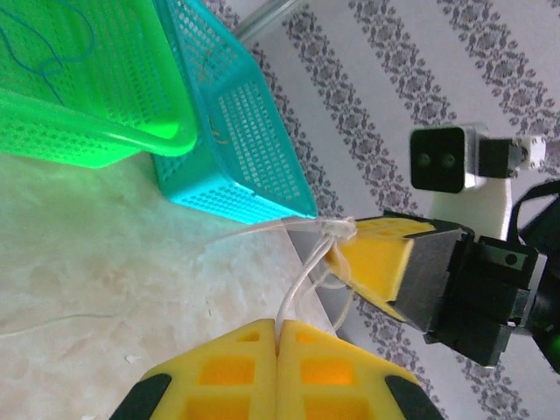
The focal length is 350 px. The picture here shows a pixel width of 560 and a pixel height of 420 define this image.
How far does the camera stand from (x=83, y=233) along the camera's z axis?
0.947 feet

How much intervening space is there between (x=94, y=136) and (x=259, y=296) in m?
0.323

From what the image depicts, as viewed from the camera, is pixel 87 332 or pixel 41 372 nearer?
pixel 41 372

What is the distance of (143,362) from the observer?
0.281 metres

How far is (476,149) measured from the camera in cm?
19.9

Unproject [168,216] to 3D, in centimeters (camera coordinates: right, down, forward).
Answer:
(-12.1, 0.4, 39.4)

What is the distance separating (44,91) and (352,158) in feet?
1.780

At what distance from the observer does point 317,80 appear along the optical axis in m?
0.729

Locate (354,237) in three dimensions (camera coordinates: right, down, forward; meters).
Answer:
(0.041, 0.013, 0.177)

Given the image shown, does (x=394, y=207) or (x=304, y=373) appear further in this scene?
(x=394, y=207)

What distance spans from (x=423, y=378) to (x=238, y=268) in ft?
1.536

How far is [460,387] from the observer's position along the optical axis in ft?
2.115

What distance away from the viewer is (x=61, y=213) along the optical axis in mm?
279

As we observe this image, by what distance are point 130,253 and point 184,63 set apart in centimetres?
20.6

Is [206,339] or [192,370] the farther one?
[206,339]

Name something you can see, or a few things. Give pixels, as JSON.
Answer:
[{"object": "white cables", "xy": [339, 229]}]

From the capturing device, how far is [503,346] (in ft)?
0.581

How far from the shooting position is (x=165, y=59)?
348 mm
